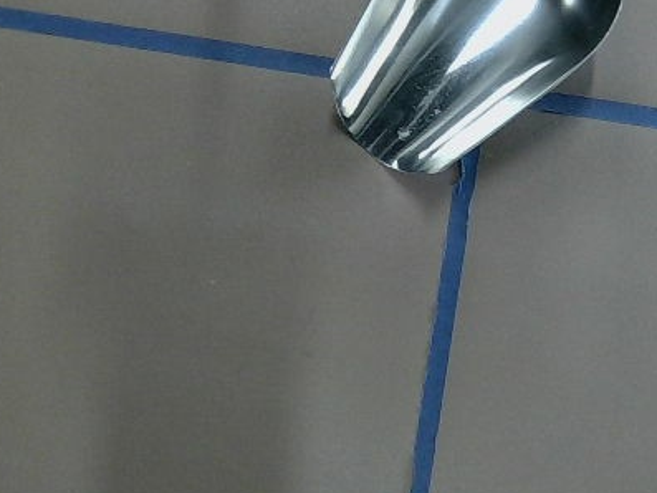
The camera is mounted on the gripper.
Prompt: depth of the surface at x=497, y=103
Response: Around 34.2 cm.

Prompt: What distance is the surface at x=424, y=118 from the camera at?
Response: It's roughly 35.2 cm from the lens.

Prompt: Let me know the depth of the surface at x=95, y=250.
Response: Roughly 37.8 cm from the viewpoint.

Prompt: depth of the surface at x=449, y=421
Response: Somewhere near 36.8 cm.

